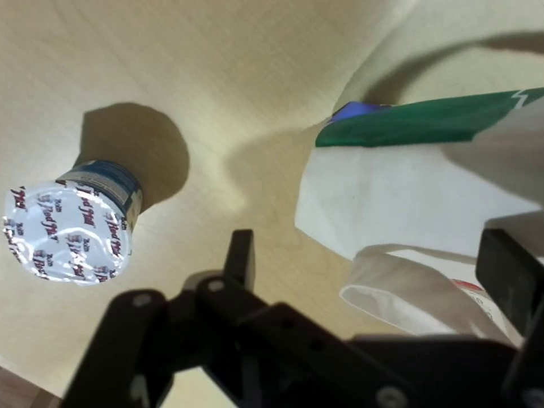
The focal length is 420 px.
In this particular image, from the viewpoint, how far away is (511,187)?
0.15m

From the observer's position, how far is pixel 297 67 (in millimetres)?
357

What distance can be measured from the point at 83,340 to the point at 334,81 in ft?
1.27

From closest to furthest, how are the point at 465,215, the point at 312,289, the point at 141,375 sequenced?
1. the point at 141,375
2. the point at 465,215
3. the point at 312,289

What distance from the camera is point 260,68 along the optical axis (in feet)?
1.17

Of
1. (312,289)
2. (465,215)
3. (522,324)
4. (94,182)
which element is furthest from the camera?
(312,289)

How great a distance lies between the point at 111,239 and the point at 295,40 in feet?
0.72

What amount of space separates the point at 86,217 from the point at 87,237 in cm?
1.7

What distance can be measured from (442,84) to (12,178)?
0.40 metres

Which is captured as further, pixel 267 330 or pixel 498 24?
pixel 498 24

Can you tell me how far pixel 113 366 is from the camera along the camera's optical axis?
0.09 meters

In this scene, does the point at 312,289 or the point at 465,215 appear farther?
the point at 312,289

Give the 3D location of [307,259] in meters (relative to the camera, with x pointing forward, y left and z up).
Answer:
(0.437, -0.038, -0.058)

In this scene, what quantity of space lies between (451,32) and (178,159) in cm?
26.4

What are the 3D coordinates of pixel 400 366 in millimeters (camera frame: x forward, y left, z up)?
(87, -27, -35)

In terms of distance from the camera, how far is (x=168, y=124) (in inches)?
14.79

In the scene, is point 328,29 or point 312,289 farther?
point 312,289

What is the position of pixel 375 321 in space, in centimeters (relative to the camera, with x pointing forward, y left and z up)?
(46.9, -11.8, -13.4)

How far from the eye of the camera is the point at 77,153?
385 mm

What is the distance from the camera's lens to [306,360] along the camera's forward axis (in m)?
0.08

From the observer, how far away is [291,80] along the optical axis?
362 mm

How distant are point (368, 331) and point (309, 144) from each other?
0.774ft

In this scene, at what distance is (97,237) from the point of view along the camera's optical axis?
1.069 feet
